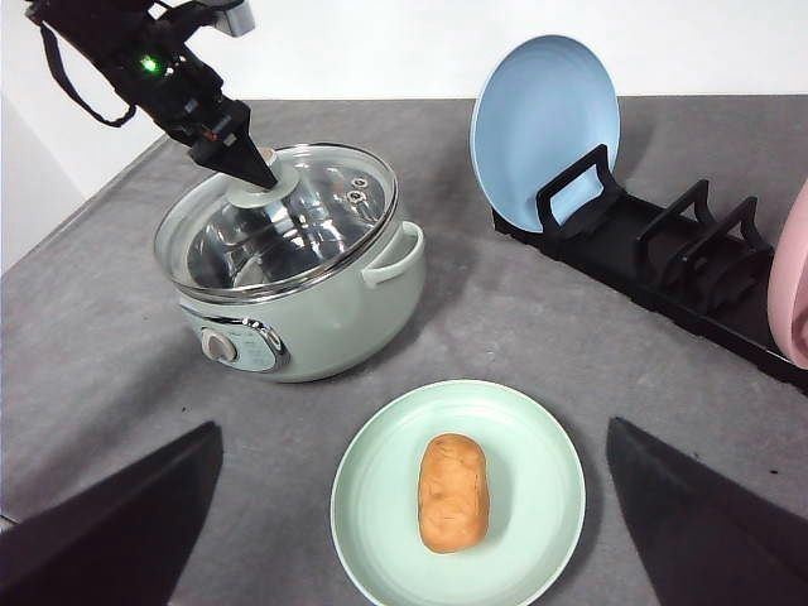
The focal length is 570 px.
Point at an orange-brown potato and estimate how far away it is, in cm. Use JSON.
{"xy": [452, 494], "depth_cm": 41.4}
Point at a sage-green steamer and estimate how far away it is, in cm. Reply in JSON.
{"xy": [328, 328], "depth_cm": 51.2}
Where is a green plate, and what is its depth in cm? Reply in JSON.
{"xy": [379, 504], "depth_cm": 47.1}
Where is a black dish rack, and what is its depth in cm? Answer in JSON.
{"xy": [682, 267], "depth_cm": 51.4}
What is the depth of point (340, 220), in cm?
61.9
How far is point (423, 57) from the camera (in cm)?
91.0
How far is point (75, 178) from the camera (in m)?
1.58
